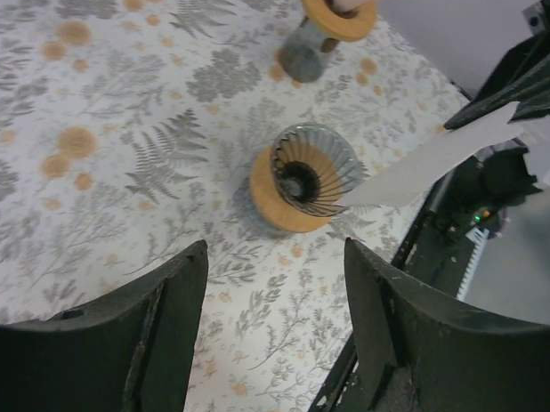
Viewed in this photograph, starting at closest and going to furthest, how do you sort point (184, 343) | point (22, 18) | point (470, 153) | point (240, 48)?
1. point (184, 343)
2. point (470, 153)
3. point (22, 18)
4. point (240, 48)

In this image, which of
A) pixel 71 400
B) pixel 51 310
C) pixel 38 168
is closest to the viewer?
pixel 71 400

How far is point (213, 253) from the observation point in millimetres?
481

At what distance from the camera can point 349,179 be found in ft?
1.342

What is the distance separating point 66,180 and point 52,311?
160mm

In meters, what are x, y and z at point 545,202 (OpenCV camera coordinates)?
(0.590, -0.008, 0.746)

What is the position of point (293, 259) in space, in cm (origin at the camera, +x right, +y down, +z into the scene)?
(2.7, 7.9, 51.8)

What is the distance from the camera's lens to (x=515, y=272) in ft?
2.163

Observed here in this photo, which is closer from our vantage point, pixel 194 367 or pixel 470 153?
pixel 470 153

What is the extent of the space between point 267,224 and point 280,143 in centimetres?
15.1

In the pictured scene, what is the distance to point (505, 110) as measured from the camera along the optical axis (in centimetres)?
19.5

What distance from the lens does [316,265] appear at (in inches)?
20.78

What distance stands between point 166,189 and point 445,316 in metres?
0.455

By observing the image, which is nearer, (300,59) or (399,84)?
(300,59)

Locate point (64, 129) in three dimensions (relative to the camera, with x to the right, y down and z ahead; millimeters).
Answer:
(-278, -101, 460)

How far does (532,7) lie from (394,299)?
0.783 feet

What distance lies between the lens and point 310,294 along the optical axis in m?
0.511

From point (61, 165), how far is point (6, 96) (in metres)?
0.113

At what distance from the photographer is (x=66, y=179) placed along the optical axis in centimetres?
44.4

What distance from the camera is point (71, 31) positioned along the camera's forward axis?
500mm

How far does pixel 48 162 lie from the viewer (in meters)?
0.443

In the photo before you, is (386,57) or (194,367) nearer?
(194,367)
